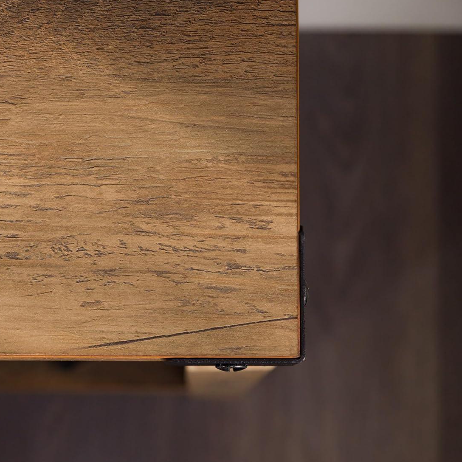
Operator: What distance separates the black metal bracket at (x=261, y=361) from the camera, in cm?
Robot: around 31.1 centimetres
